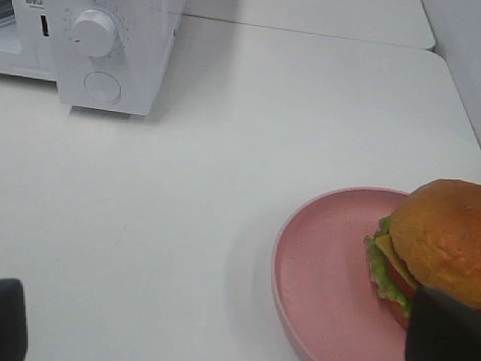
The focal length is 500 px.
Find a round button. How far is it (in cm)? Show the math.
Pixel: (103, 87)
Opposite edges: (85, 86), (120, 86)
Span in pixels = 120 - 85 = 35 px
Real span ≈ 3.5 cm
Distance = focal length * real span / span in pixels = 500 * 3.5 / 35 = 50.0 cm
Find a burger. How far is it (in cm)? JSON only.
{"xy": [455, 238], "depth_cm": 33.9}
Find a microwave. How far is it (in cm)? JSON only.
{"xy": [89, 28], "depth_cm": 43.1}
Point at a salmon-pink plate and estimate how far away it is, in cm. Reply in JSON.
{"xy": [342, 331], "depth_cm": 37.4}
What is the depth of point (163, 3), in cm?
50.2
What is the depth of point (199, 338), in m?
0.370
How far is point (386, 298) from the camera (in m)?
0.383
